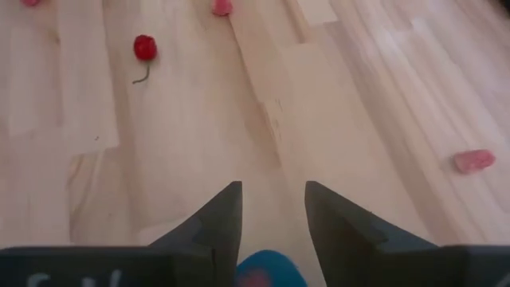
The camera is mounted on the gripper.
Which way, up or down in the wrist camera picture, should the jaws move so they point straight at the small red fruit at (x=144, y=46)?
up

How much more forward travel do the fingers need to be level with the small red fruit at (x=144, y=46) (m)?
0.184

Which direction and how far sideways to align the fingertips with the small red fruit at (x=144, y=46) (m)?
0.121 to the left

